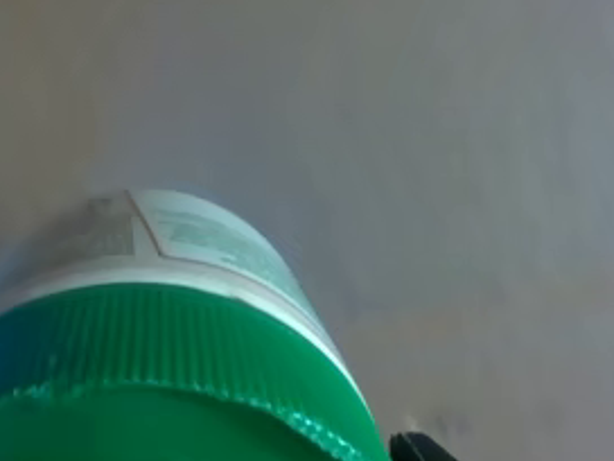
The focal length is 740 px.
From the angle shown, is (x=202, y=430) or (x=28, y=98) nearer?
(x=202, y=430)

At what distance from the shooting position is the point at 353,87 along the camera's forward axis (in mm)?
259

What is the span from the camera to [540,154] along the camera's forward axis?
255 mm

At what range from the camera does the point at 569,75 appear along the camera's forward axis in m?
0.252

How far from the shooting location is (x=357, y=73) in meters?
0.259

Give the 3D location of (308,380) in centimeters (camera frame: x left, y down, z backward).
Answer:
(0.0, 1.5, -7.3)

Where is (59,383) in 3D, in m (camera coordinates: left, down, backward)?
(0.021, 0.013, -0.060)

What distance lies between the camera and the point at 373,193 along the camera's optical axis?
262mm

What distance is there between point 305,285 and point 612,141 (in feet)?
0.352

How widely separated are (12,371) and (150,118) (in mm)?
215

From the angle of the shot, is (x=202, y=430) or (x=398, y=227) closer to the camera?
(x=202, y=430)

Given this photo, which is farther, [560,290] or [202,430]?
[560,290]

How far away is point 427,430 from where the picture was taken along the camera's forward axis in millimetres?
269

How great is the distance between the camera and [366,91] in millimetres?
259

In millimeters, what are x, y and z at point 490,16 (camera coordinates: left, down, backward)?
(-58, -70, -252)

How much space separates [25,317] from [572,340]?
221mm

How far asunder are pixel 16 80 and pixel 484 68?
17.1cm

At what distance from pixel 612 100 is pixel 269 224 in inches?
4.54

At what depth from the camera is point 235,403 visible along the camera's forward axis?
63mm

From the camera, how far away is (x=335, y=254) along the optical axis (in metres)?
0.266
